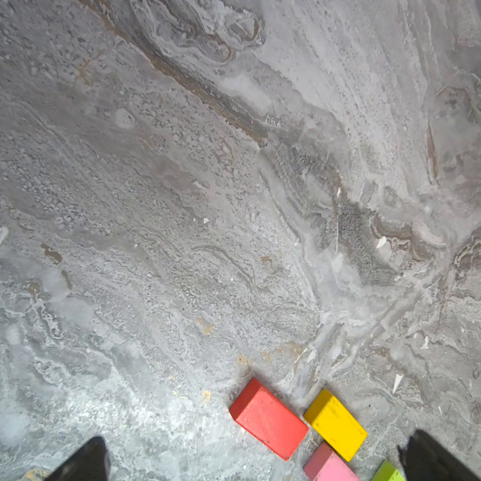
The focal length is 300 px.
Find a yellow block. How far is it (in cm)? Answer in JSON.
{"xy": [330, 418], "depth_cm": 24.4}
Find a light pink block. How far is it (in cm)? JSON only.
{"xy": [335, 480], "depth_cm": 25.5}
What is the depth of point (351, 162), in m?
0.240
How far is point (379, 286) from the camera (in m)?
0.268
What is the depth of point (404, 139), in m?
0.260
